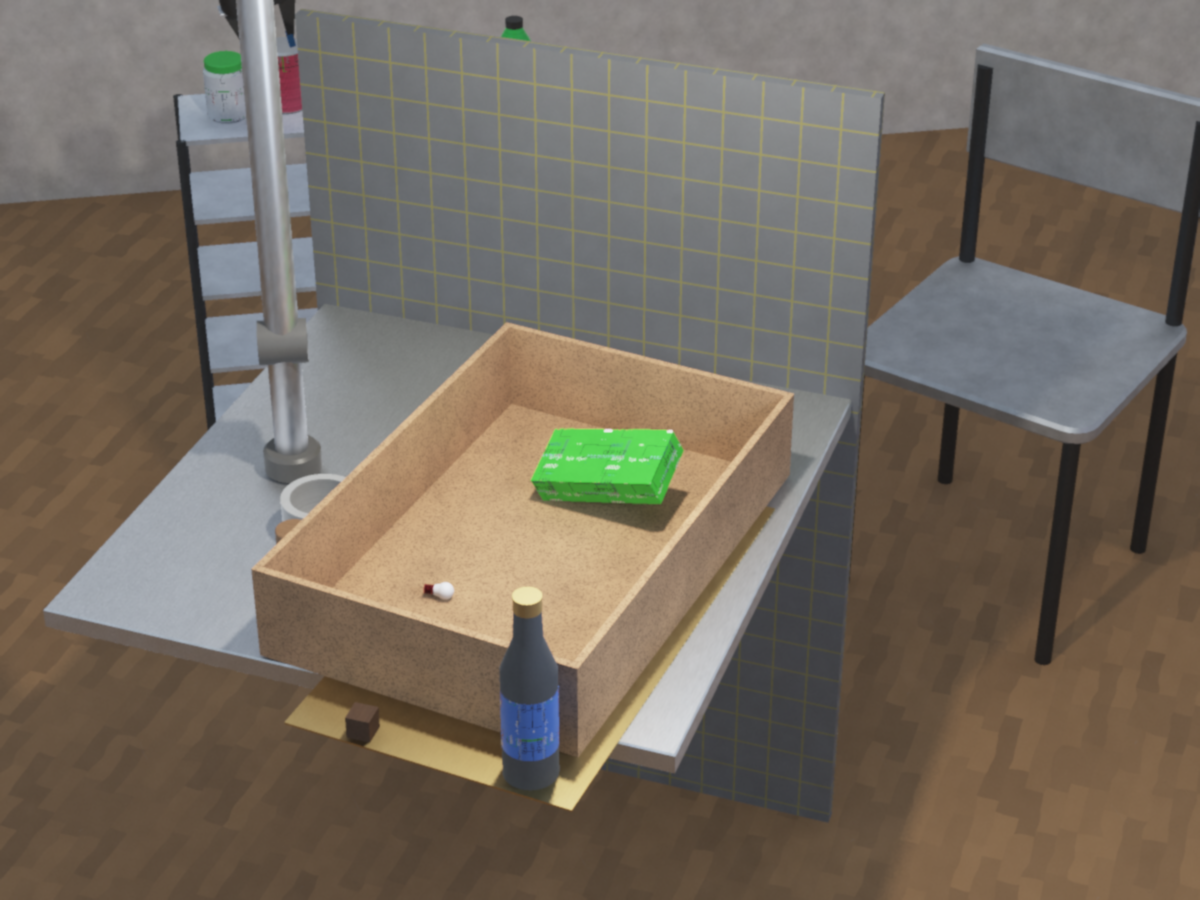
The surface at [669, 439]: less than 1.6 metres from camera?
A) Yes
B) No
B)
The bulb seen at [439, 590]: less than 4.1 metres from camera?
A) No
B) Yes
B)
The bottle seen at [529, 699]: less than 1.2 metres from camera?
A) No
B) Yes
A)
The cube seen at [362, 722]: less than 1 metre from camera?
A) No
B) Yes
A)
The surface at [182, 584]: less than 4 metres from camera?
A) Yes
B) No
A)
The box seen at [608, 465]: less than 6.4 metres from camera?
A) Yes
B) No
A)
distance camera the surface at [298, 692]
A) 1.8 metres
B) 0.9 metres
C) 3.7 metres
C)
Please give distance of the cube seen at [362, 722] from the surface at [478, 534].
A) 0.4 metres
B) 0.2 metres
A)
